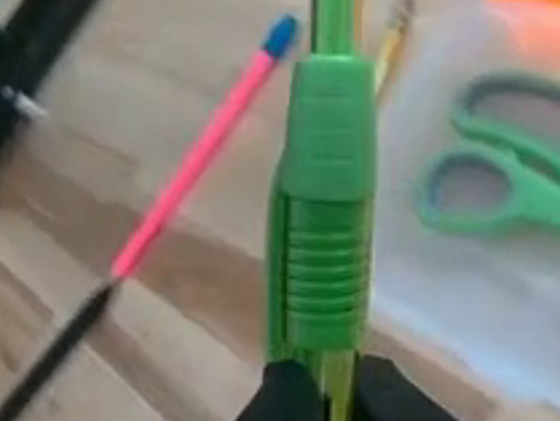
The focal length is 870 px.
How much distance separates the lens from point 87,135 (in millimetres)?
571

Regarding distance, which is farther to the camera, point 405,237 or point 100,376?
point 100,376

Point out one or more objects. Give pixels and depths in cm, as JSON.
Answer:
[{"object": "green pen", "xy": [322, 164], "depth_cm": 9.7}]

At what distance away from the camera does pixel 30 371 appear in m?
0.475

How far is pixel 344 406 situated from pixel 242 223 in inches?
13.60

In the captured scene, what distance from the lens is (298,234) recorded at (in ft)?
0.322

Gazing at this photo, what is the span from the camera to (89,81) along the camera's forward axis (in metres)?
0.601

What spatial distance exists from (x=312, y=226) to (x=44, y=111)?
55.7 cm

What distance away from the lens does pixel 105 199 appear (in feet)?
1.713

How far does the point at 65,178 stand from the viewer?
1.843 ft

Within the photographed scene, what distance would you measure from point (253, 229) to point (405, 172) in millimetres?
90

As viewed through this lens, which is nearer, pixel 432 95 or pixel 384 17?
pixel 432 95

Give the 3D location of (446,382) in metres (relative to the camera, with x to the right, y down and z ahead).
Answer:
(0.062, 0.065, 0.327)

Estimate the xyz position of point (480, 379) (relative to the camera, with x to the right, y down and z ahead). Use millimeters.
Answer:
(73, 62, 319)

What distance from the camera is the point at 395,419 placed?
0.084 m

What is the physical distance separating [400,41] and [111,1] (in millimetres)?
285

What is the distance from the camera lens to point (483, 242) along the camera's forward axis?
13.48 inches
